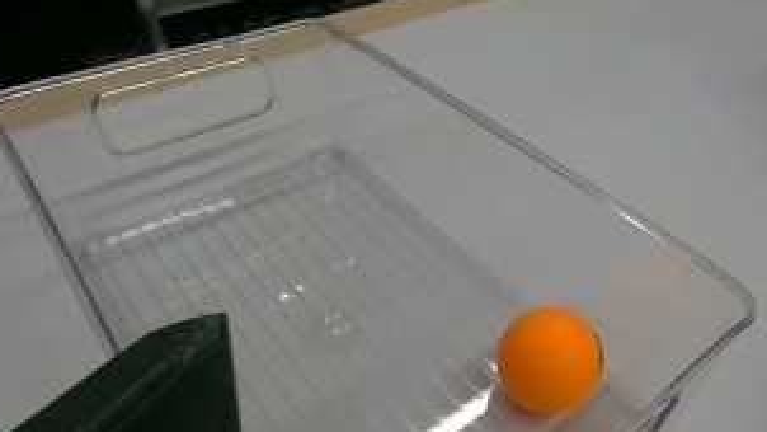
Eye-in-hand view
Edge to edge, the orange ball spans 3.7 centimetres.
